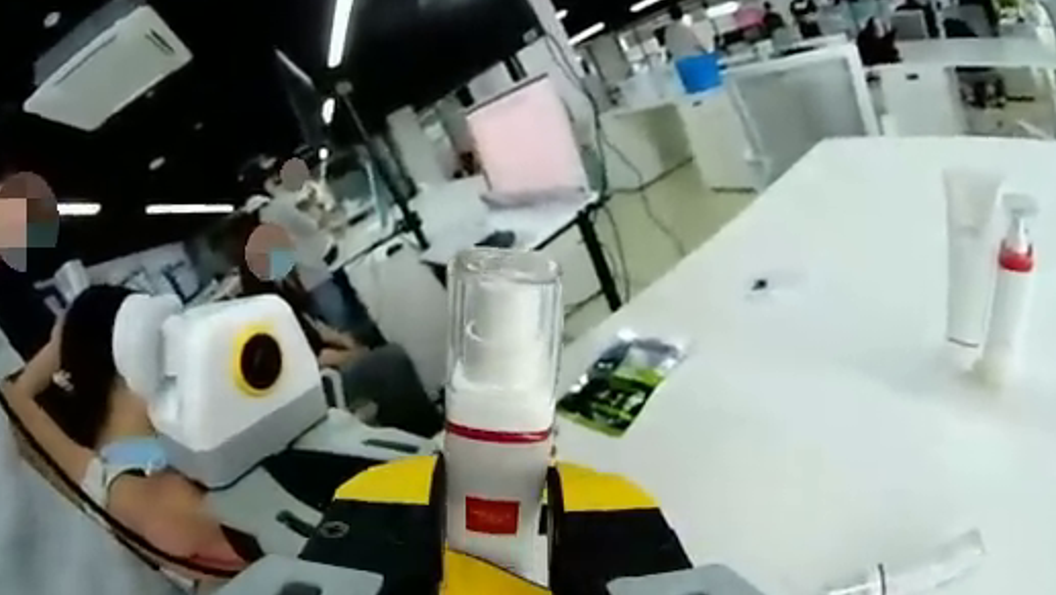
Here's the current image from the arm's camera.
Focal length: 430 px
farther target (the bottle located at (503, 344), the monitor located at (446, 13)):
monitor
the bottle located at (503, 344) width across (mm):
27
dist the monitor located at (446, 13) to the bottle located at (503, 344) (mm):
762
